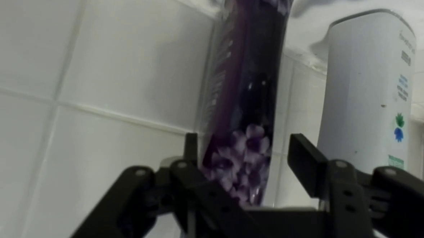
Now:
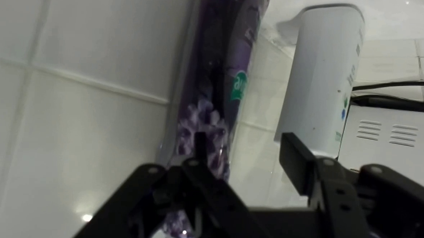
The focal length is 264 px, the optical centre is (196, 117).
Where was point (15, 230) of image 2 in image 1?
out of view
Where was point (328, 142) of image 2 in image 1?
hidden
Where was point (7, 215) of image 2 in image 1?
[34, 235]
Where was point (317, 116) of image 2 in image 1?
[359, 136]
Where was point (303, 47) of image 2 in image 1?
[334, 64]
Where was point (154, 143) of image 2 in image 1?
hidden
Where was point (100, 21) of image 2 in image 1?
[120, 61]
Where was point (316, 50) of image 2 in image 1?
[348, 63]
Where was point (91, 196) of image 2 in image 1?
hidden
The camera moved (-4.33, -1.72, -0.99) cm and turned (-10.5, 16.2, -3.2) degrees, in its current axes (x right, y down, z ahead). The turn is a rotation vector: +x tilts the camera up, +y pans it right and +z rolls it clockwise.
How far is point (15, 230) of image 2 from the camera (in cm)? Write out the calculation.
Match in image 1: out of view, so can't triangulate
Depth by eye ≈ 16.0 cm
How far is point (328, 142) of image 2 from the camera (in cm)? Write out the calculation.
Match in image 1: hidden, so can't triangulate
Depth by eye ≈ 22.3 cm
